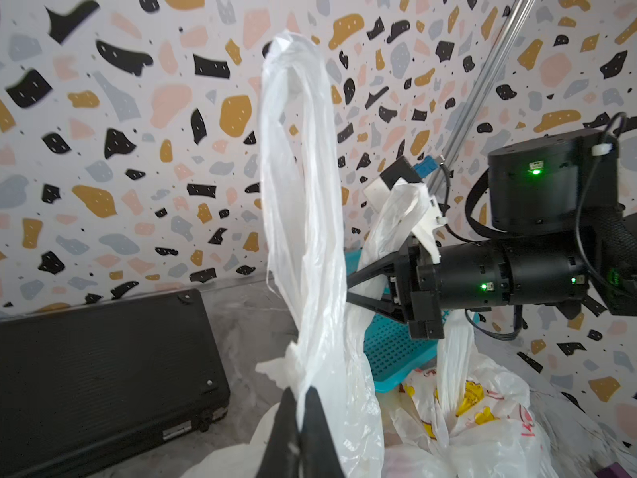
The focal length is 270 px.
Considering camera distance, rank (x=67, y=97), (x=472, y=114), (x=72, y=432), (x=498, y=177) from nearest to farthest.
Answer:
(x=498, y=177)
(x=72, y=432)
(x=67, y=97)
(x=472, y=114)

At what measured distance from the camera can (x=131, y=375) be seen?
322 millimetres

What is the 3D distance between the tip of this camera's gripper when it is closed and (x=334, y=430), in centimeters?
2.1

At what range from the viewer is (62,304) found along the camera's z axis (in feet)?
1.39

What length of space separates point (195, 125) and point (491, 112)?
706 millimetres

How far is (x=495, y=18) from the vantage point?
64.6 cm

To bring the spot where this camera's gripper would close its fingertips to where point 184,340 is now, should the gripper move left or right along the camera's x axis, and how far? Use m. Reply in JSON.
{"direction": "left", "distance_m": 0.194}

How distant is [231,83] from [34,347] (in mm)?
427

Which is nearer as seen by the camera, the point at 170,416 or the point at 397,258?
the point at 397,258

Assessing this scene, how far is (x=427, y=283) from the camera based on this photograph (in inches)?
8.59

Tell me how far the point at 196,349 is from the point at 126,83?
1.141 feet

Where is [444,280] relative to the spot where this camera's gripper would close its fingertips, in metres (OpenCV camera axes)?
(0.110, -0.021, 0.137)

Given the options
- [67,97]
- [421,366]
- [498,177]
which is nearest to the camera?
[498,177]

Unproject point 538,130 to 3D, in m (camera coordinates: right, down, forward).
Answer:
(0.494, -0.227, 0.644)

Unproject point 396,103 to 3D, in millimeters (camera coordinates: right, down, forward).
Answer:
(171, -278, 614)

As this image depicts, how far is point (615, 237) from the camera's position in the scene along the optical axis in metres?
0.19

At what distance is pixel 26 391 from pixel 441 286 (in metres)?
0.45

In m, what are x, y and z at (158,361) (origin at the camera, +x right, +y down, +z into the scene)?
(-0.218, 0.156, 0.347)

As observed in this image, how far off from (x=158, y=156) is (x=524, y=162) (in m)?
0.44

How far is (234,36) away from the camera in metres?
0.38

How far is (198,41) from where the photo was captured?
0.36 meters

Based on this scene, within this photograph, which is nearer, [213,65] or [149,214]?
[213,65]

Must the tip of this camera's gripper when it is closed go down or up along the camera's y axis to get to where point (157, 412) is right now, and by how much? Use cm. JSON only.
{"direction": "down", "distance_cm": 13.9}

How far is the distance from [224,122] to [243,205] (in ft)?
0.49

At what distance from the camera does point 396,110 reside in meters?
0.62

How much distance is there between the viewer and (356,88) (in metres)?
0.54

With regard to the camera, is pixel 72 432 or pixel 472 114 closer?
pixel 72 432
